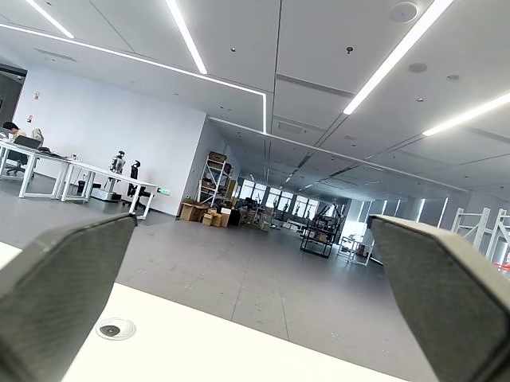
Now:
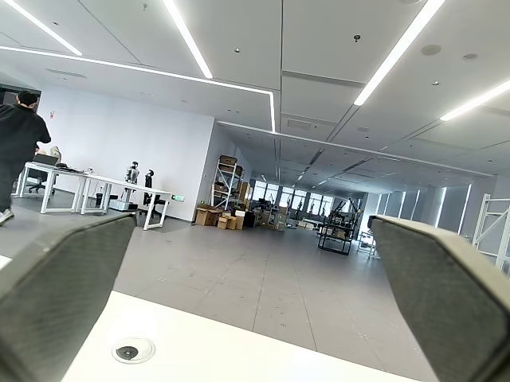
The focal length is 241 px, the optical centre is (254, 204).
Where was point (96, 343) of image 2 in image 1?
hidden
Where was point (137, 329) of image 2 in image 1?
[120, 311]
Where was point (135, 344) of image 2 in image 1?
[118, 324]
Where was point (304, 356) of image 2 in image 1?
[273, 343]
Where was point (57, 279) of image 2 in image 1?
on the gripper
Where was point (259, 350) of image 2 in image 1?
[232, 336]
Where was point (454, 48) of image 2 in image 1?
[439, 68]
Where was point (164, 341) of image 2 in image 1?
[145, 323]
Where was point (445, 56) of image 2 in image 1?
[430, 75]
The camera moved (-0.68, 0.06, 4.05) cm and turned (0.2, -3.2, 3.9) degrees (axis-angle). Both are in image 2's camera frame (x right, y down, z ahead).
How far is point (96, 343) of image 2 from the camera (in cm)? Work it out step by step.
In image 1: hidden, so can't triangulate
Estimated depth ≈ 33.9 cm
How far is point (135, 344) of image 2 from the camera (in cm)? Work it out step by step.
In image 1: (118, 324)
Lens distortion: small
With the camera's turn undone = (118, 324) rotated by (-0.2, 3.2, -3.9) degrees = (143, 330)
Shift in y = 330 − 344 = -14 px
Pixels from centre = 330 − 204 = 126 px
Depth = (focal length × move down − pixels from centre × move ahead) ÷ shift = (241 × 0.06 − 126 × 4.05) ÷ (-14) = (14.46 − 510.3) ÷ (-14) = -495.84 ÷ (-14) = 35.4 cm
